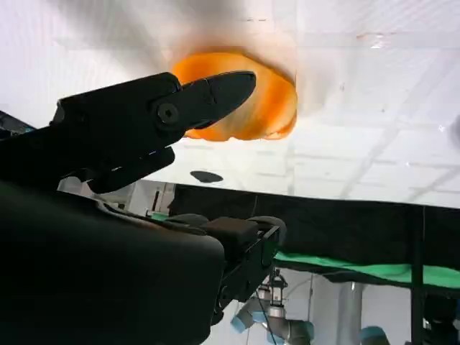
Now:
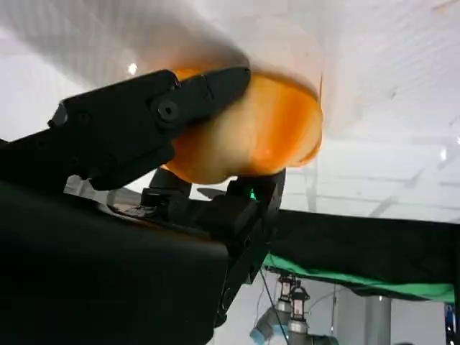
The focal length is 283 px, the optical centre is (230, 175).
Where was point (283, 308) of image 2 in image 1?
[263, 297]
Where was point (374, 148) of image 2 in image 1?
[335, 130]
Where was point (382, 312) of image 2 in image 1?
[354, 300]
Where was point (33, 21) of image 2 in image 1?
[97, 26]
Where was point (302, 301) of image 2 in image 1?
[280, 288]
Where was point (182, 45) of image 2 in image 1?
[202, 48]
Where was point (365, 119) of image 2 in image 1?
[326, 106]
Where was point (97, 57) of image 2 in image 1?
[136, 53]
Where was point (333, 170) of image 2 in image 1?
[306, 151]
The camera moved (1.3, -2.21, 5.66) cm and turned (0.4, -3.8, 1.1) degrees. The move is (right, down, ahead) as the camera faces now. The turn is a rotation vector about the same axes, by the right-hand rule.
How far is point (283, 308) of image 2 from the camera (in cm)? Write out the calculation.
In image 1: (263, 297)
Lens distortion: small
Corrected for the turn = (263, 297) rotated by (-0.4, 3.8, -1.1) degrees = (285, 300)
Parallax in y = 300 - 308 = -8 px, too small to triangulate
Estimated depth ≈ 124.6 cm
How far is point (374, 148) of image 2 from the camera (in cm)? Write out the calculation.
In image 1: (335, 130)
Lens distortion: small
Corrected for the turn = (335, 130) rotated by (-0.4, 3.8, -1.1) degrees = (356, 129)
Parallax in y = 129 - 148 = -19 px
Pixels from centre = 129 - 175 = -46 px
Depth = (focal length * move down - pixels from centre * move ahead) / parallax = (283 * (-2.21) - (-46) * 5.66) / (-19) = (-625.43 - (-260.36)) / (-19) = -365.07 / (-19) = 19.2 cm
